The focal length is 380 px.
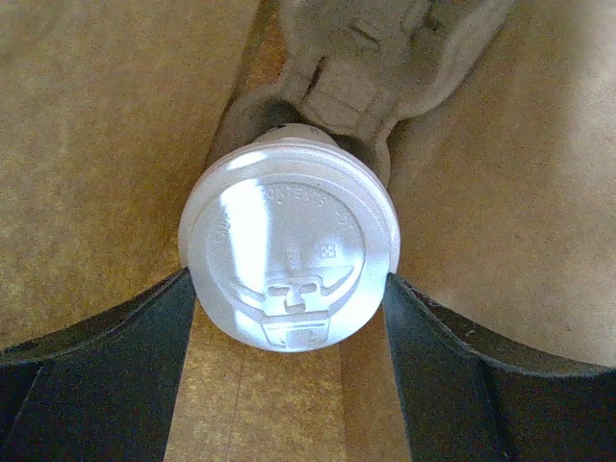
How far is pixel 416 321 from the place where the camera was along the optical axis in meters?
0.105

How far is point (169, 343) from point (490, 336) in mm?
89

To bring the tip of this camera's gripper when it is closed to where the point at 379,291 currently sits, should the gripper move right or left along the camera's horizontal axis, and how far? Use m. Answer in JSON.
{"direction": "right", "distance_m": 0.034}

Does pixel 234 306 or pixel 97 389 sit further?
pixel 234 306

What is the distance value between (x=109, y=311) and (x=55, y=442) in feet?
0.116

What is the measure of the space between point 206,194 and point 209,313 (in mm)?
47

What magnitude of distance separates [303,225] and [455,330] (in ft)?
0.213

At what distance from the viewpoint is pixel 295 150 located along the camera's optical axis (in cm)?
12.6

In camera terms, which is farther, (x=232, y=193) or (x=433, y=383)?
(x=232, y=193)

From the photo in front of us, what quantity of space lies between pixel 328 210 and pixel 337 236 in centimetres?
1.1

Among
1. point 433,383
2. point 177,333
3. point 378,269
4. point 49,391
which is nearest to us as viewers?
point 49,391

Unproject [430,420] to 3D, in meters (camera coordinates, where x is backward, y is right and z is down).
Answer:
(-0.093, 0.031, 0.047)

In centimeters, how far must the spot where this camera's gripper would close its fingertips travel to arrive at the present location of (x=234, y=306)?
2.5

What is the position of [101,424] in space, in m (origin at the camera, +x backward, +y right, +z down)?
(-0.078, -0.043, 0.040)

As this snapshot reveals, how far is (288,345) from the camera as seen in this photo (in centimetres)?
15.2

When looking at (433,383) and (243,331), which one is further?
(243,331)

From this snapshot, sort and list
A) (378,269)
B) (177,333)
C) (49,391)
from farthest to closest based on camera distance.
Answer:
(378,269) → (177,333) → (49,391)

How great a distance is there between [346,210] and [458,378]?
0.071 metres

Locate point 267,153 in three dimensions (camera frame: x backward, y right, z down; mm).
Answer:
(-126, -13, -27)

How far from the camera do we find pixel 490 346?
0.077 metres

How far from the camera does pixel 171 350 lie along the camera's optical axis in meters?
0.117

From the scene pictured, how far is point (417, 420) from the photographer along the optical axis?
104mm

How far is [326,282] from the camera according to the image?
0.144m

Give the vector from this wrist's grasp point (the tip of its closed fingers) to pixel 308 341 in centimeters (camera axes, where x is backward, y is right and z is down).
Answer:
(-0.2, 0.7, 2.6)

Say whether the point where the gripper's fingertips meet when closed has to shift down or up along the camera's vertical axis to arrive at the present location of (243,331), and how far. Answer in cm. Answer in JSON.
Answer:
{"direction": "down", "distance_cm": 2.1}

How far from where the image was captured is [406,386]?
116 millimetres

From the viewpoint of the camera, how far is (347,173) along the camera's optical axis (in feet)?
0.426
